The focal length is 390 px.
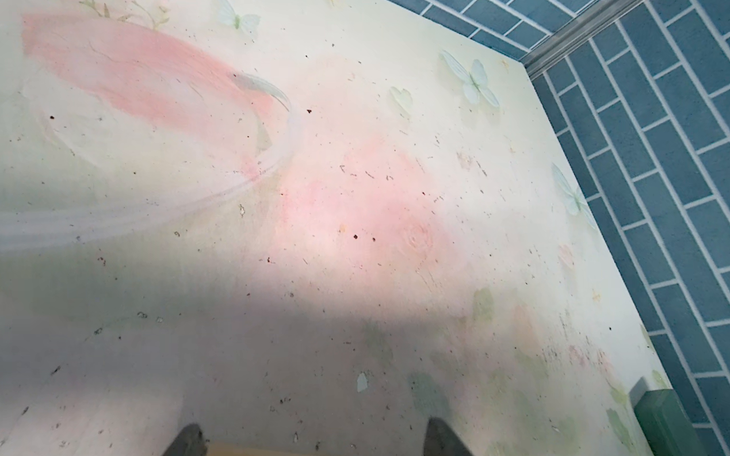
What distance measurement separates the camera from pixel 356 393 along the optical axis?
0.266 m

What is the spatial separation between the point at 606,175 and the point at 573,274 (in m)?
0.267

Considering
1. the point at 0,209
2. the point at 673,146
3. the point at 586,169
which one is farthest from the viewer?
the point at 586,169

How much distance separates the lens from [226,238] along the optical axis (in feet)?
0.791

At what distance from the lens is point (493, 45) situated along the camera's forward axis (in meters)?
0.733

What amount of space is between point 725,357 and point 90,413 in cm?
78.8

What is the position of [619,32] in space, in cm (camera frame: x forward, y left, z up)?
(71.3, -41.9, 30.9)

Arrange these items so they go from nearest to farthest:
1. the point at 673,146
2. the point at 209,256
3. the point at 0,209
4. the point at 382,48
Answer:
the point at 0,209
the point at 209,256
the point at 382,48
the point at 673,146

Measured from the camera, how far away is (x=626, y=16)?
27.80 inches

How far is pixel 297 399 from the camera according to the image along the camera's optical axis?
237 millimetres

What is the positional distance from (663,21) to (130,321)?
0.833 meters

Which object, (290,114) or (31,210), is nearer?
(31,210)

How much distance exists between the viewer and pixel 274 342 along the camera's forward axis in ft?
0.785

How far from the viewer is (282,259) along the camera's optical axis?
0.866ft

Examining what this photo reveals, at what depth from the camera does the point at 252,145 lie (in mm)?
281

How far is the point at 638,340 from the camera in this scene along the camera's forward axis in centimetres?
60.5

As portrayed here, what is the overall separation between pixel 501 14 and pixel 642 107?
26.7 cm

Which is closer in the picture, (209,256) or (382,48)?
(209,256)

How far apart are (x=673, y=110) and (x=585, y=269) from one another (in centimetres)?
29.4

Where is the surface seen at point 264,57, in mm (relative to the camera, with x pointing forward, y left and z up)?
(323, 90, 138)

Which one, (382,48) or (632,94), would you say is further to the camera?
(632,94)

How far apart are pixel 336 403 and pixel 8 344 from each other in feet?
0.591

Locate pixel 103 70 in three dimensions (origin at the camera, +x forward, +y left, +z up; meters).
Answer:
(0.224, 0.169, 0.095)
